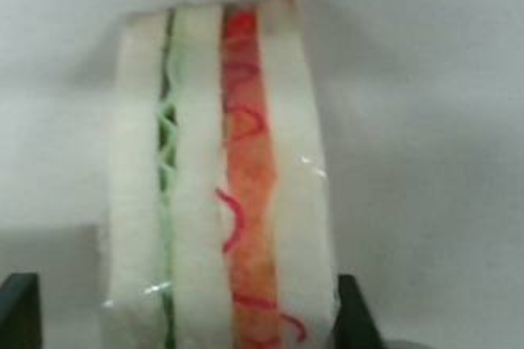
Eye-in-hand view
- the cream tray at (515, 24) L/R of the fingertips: right
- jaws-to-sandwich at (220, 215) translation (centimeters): right: 0.9, up: 3.1, back: 2.4
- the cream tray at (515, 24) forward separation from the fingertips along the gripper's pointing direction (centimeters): 2.8
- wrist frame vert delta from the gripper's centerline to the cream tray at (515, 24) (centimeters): up: 6.9
